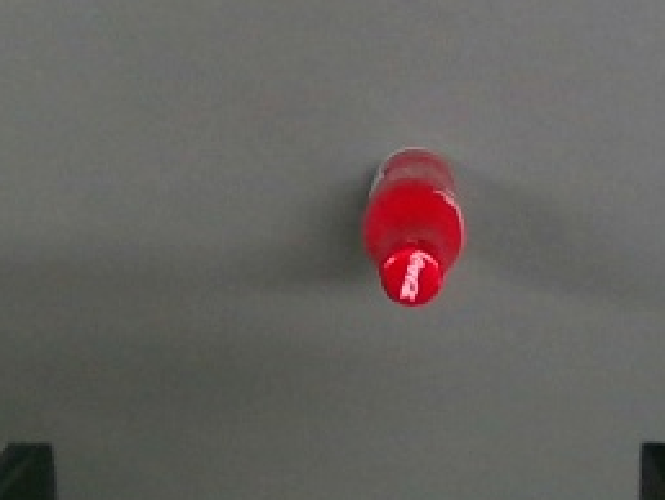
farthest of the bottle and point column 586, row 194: Point column 586, row 194.
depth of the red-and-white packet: Not visible.
